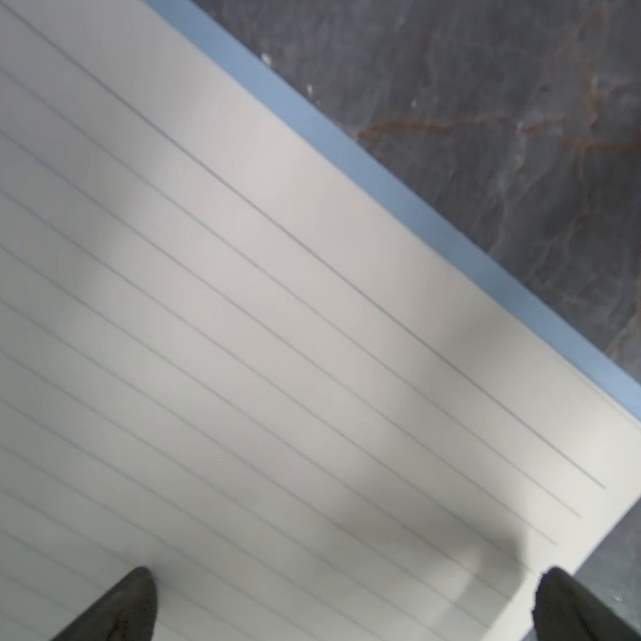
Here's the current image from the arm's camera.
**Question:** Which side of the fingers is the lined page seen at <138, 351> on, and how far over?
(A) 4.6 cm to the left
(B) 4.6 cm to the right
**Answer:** (A)

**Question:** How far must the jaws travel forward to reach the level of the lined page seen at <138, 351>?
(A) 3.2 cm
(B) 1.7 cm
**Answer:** (B)

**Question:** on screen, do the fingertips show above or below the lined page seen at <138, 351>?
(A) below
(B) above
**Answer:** (A)

